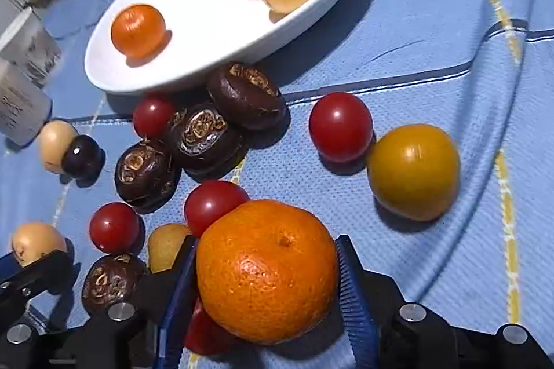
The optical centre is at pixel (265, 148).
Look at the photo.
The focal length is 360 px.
Using a camera-centered coordinate system with x right, y down, z forward, where is the large orange mandarin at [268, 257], in centimetres? Answer: 0.0, 2.8, 9.5
